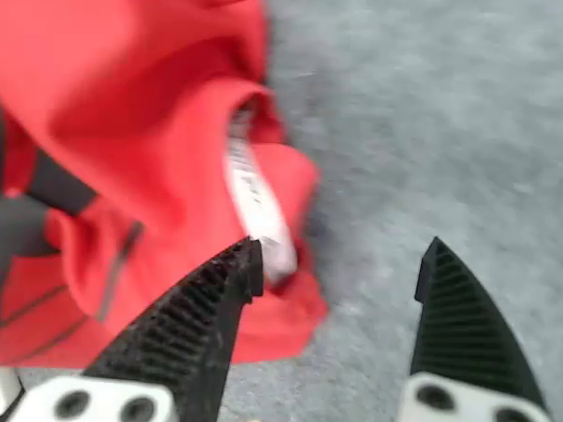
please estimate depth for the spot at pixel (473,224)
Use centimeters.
Approx. 20.1cm.
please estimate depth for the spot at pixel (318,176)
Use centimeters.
Approx. 19.8cm.
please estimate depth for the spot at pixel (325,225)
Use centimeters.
Approx. 20.7cm.
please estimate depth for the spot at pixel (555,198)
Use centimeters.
Approx. 19.4cm.
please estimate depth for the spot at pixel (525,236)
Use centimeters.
Approx. 20.2cm.
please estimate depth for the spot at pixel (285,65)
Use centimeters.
Approx. 18.3cm.
